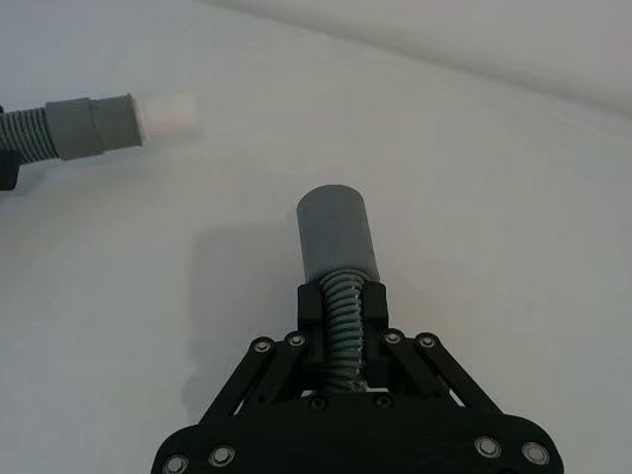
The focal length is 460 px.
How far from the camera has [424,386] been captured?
130 millimetres

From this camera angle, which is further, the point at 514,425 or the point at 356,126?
the point at 356,126

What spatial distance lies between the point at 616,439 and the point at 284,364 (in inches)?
5.72

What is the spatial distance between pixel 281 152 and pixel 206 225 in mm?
63

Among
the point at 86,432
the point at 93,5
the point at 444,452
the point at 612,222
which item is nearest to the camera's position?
the point at 444,452

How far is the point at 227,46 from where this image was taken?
1.033 feet

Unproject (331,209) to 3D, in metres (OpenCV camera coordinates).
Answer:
(0.006, -0.010, 0.172)

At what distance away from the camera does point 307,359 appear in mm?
146

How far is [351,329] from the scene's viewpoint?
156 millimetres

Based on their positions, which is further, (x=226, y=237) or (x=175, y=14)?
(x=175, y=14)

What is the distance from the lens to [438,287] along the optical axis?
21.7cm

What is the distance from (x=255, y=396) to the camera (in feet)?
0.420

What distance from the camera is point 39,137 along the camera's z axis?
19.2 cm

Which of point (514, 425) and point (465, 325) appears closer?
point (514, 425)

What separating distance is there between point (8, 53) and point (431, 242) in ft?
0.949

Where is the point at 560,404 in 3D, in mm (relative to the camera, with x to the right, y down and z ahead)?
(103, 70, 190)

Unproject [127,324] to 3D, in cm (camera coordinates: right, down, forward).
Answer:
(-7.9, 3.7, 19.4)

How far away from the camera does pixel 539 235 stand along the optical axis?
0.235m

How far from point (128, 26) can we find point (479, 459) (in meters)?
0.337

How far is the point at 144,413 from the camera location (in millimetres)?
174

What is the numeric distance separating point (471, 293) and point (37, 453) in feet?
0.615

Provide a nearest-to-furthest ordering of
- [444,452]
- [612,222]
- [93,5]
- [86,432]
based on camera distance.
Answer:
[444,452], [86,432], [612,222], [93,5]

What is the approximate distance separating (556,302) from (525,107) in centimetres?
14.3
